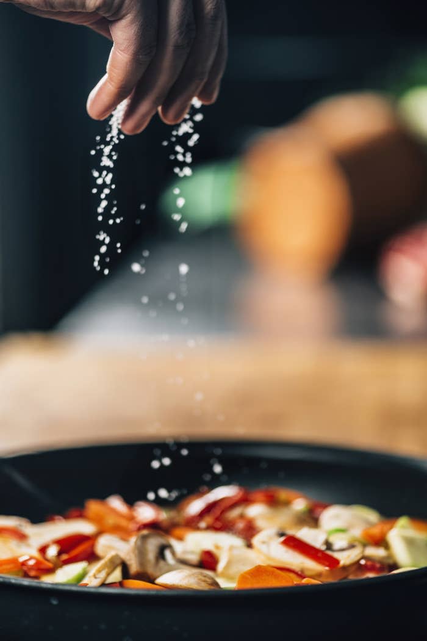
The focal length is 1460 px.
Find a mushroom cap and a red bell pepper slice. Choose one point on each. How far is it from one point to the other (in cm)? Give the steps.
Mushroom cap: at (277, 516), depth ≈ 92.7 cm
Red bell pepper slice: at (214, 502), depth ≈ 96.7 cm
Difference in the image plane ≈ 4.1 cm
Depth difference = 96.7 - 92.7 = 4.0 cm
Straight-line distance = sqrt(difference in the image plane^2 + depth difference^2) = sqrt(4.1^2 + 4.0^2) = 5.7 cm
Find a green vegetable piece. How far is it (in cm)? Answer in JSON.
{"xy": [69, 573], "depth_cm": 80.8}
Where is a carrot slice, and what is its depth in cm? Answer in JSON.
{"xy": [263, 578], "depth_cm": 75.3}
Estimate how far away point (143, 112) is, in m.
0.805
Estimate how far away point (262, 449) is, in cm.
102.4
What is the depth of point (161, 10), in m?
0.755
